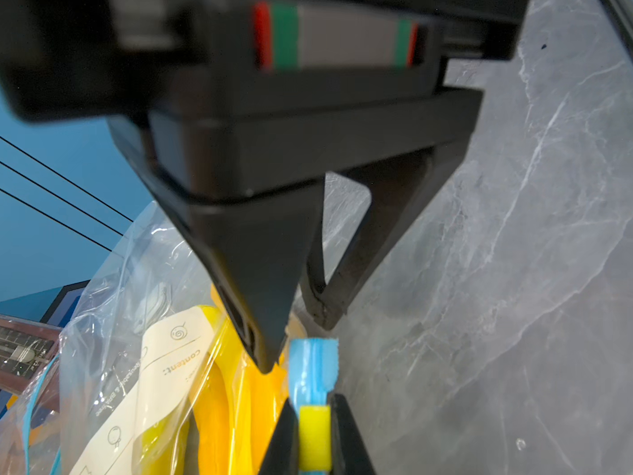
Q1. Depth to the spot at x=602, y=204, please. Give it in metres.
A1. 0.145 meters

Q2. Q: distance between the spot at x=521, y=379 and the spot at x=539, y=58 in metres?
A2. 0.216 meters

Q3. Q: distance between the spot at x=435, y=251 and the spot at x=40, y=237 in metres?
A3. 0.651 meters

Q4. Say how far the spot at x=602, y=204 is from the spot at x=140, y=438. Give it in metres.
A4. 0.261 meters

